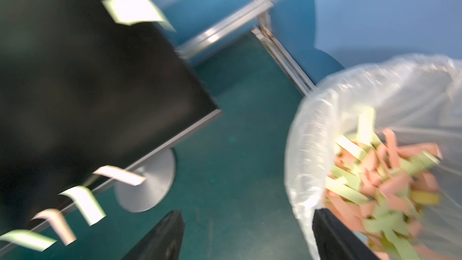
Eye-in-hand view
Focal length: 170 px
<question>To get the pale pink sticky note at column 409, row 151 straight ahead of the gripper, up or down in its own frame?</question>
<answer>It's down.</answer>
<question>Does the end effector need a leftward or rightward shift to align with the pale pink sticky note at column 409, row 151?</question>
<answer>Right!</answer>
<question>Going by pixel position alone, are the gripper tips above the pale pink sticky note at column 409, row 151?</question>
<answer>No.</answer>
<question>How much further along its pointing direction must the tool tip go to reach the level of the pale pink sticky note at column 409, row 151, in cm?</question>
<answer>Roughly 17.6 centimeters ahead of the tips.</answer>
